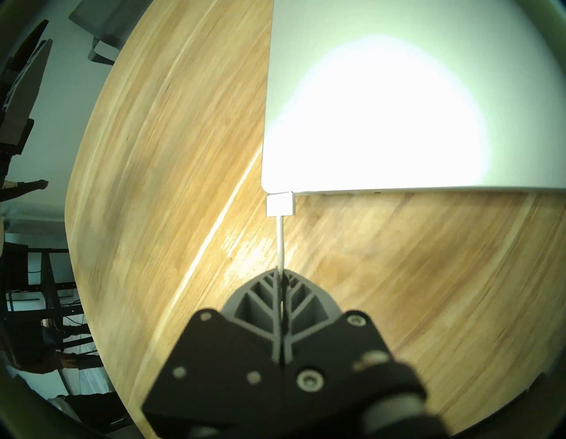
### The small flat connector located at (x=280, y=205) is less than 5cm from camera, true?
No

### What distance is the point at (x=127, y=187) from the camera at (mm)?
274mm

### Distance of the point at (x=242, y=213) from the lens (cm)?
17.4cm

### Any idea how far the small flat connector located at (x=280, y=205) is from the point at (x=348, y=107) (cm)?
7.1cm

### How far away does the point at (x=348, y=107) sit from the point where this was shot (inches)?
4.8in

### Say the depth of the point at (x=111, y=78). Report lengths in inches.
14.9in

